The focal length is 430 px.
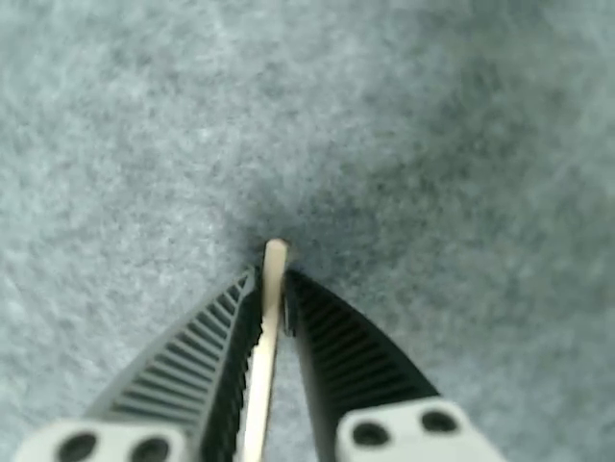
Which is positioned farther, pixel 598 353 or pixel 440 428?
pixel 598 353

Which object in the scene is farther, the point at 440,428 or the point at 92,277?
the point at 92,277

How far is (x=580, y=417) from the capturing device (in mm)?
108

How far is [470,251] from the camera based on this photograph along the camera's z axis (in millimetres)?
99

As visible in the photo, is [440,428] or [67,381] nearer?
[440,428]

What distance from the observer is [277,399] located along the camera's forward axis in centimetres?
11.3

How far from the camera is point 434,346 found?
0.106 metres

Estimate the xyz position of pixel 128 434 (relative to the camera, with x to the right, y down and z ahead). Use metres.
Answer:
(-0.028, 0.032, 0.070)

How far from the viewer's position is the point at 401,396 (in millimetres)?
82

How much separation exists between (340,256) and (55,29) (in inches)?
3.17

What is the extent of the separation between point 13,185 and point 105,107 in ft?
0.102

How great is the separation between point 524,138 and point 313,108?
45 millimetres

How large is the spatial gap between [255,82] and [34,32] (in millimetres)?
50

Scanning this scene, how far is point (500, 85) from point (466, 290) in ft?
0.148

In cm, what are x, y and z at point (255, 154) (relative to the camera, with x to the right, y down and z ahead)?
(-1.2, -1.7, 9.7)

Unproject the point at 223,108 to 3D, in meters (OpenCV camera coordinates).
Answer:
(-0.018, -0.027, 0.096)

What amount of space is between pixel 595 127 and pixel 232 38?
78 mm

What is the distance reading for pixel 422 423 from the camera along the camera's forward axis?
2.89 inches

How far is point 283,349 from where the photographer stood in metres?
0.110

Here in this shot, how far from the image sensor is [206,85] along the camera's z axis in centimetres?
9.5

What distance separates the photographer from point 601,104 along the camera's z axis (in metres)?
0.089
